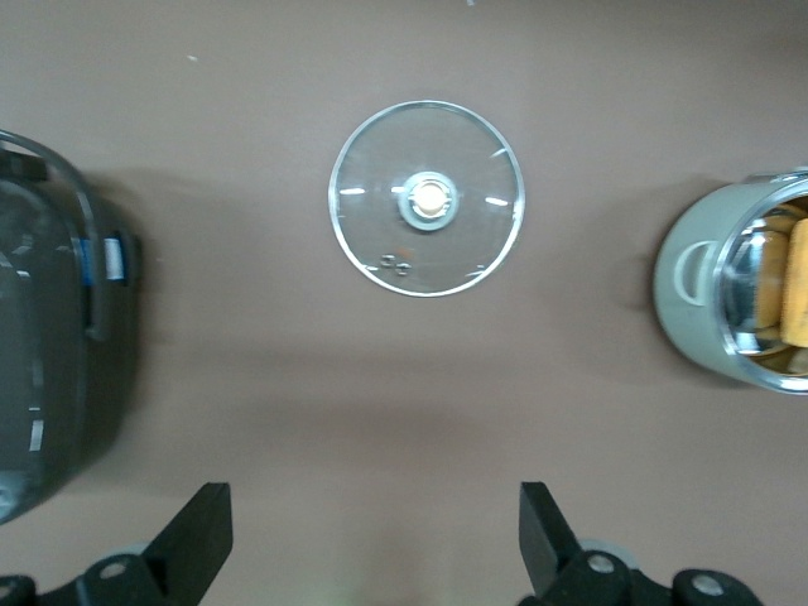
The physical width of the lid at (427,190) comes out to 24.4 cm.
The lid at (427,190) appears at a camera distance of 58.7 cm.
